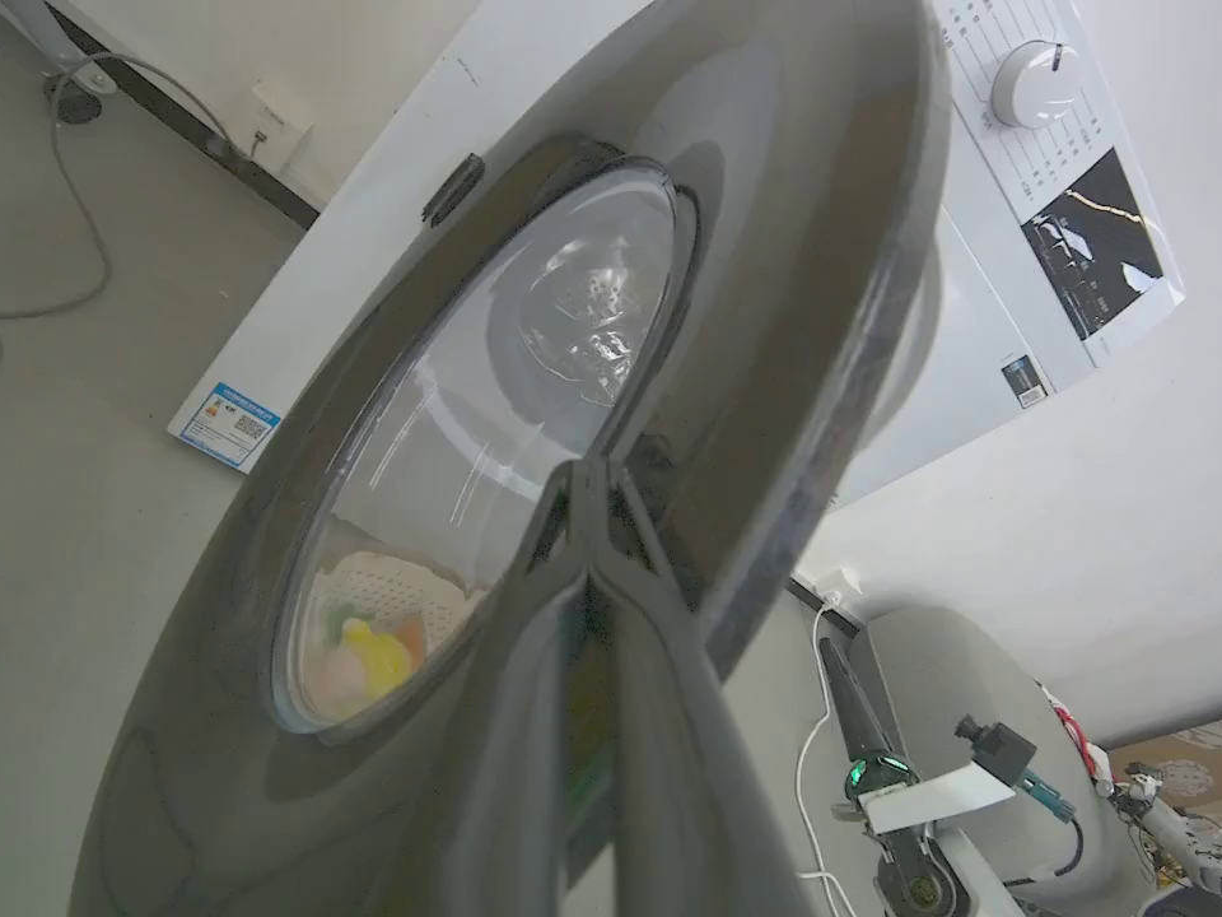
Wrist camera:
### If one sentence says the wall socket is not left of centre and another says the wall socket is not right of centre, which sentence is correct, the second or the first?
The second.

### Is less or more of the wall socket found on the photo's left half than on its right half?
More.

